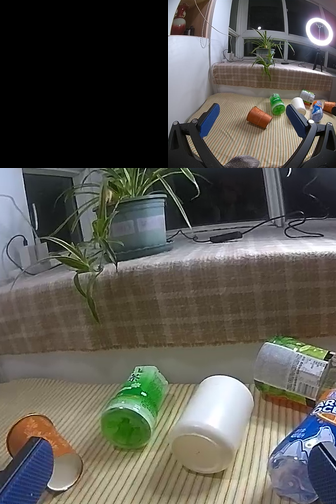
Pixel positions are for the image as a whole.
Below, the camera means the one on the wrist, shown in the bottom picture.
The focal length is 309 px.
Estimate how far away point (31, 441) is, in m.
0.10
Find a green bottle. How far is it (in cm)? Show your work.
Position in the image: (134, 414)
Edge pixels: (110, 398), (157, 415)
Size in the image = √((157 - 110)² + (415 - 398)²) = 50 px
True size ≈ 6.1 cm
Depth = focal length × true size / size in the image = 309 × 6.1 / 50 = 37.7 cm
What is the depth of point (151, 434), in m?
0.36
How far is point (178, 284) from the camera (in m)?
0.46
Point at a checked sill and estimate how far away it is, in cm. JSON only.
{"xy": [225, 296], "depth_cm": 44.7}
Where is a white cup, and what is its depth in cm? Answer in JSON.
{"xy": [213, 425], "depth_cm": 29.8}
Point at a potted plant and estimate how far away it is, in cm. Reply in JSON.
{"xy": [133, 222], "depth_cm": 55.7}
